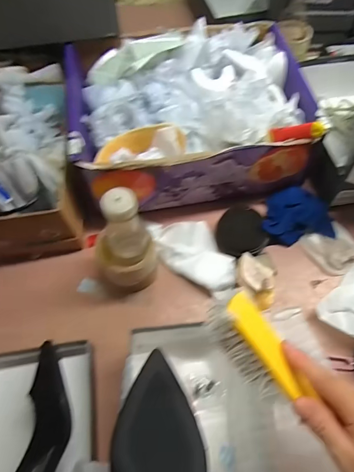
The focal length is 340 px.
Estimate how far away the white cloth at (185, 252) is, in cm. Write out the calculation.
Opposite edges: (147, 223), (234, 285)
Actual size ≈ 18.4 cm
Size in pixels = √((234 - 147)² + (285 - 223)²) = 107 px
Distance from the camera = focal length · actual size / size in pixels = 340 · 18.4 / 107 = 58.5 cm
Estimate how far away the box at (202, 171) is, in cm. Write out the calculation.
Opposite edges: (66, 118), (316, 118)
Actual size ≈ 46.2 cm
Size in pixels = 316 - 66 = 250 px
Distance from the camera = focal length · actual size / size in pixels = 340 · 46.2 / 250 = 62.8 cm
